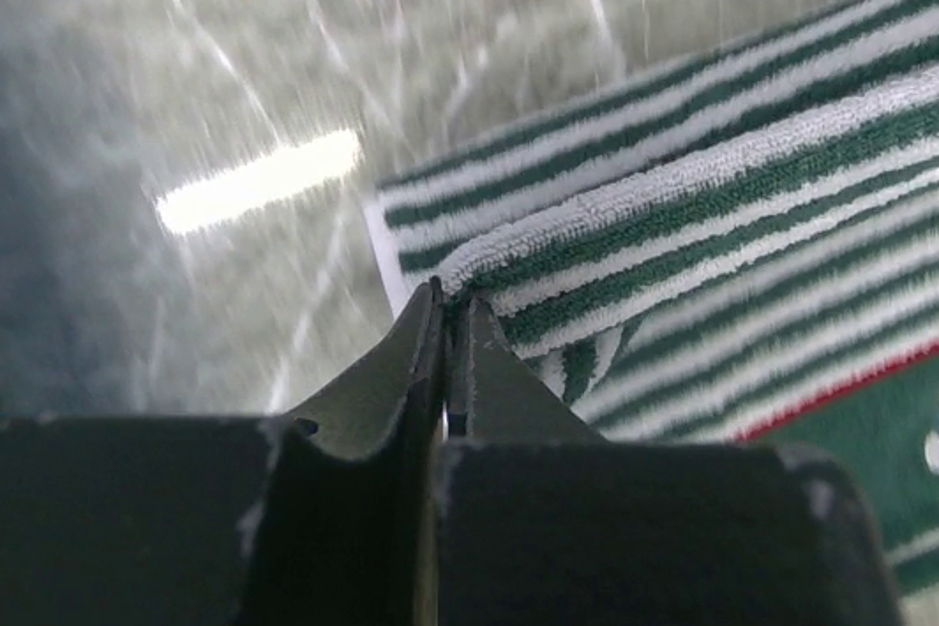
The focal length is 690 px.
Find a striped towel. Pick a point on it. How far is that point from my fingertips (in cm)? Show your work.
Where the fingertips would meet: pixel (457, 301), depth ≈ 14.9 cm
Striped towel: pixel (795, 307), depth ≈ 25.6 cm
Forward = object depth − fingertip depth = 25.6 − 14.9 = 10.7 cm
Right of the fingertips ≈ 12.1 cm
Down from the fingertips ≈ 1.5 cm
Total distance = √(forward² + right² + down²) = √(10.7² + 12.1² + 1.5²) = 16.2 cm
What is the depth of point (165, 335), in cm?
23.9
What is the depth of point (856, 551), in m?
0.031
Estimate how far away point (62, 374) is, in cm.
23.5
